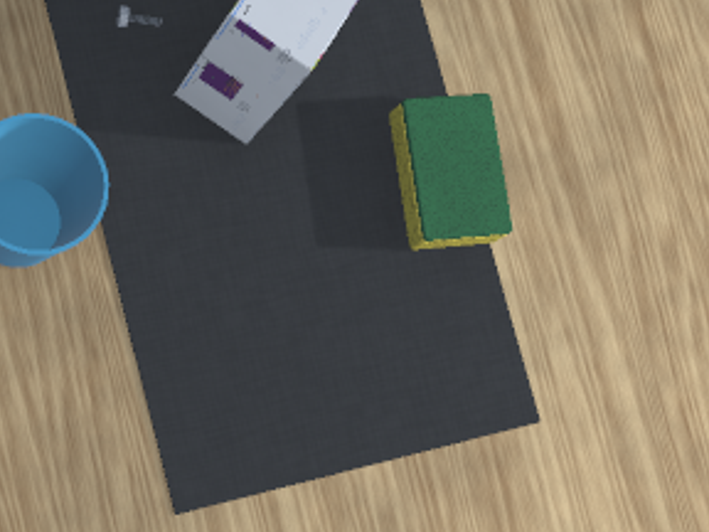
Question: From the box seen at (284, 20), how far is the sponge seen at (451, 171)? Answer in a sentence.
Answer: The distance is about 21.0 centimeters.

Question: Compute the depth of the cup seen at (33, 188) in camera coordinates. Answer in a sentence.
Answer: I'd estimate 120.4 centimeters.

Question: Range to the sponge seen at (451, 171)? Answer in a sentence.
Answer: The depth is 126.4 centimeters.

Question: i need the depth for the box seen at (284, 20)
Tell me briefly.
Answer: Approximately 110.6 centimeters.

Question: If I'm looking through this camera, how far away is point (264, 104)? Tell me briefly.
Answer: Approximately 118.4 centimeters.

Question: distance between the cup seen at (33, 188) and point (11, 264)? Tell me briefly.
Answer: Around 5.9 centimeters.

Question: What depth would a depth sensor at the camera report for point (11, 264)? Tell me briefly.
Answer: About 117.6 centimeters from the camera.

